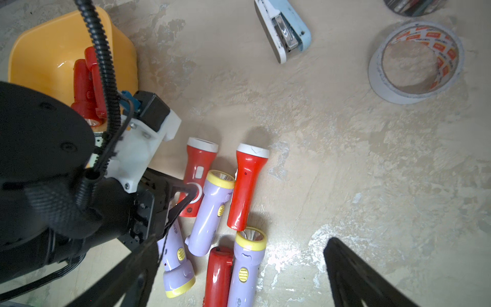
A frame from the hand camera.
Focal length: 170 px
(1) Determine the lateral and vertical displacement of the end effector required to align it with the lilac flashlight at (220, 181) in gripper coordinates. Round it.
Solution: In the end effector's frame, pointing the fingers straight at the lilac flashlight at (220, 181) calls for a shift of 3 cm to the left and 6 cm down.
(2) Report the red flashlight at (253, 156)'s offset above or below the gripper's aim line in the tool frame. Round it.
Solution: The up/down offset of the red flashlight at (253, 156) from the tool axis, in the tool frame, is 2 cm down.
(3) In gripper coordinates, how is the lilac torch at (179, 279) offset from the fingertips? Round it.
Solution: It's 10 cm to the left, 19 cm down and 9 cm forward.
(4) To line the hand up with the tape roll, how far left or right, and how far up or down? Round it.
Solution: 24 cm to the right and 12 cm up, roughly.
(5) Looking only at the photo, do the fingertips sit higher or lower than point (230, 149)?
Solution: In the photo, the fingertips appear lower than point (230, 149).
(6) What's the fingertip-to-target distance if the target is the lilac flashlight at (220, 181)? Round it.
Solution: Estimated at 16 cm.
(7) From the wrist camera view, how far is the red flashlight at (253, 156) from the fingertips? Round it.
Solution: I'd put it at 15 cm.
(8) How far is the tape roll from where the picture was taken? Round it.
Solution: 22 cm or so.
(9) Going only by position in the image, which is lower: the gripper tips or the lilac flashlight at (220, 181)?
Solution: In the image, the gripper tips appear lower than the lilac flashlight at (220, 181).
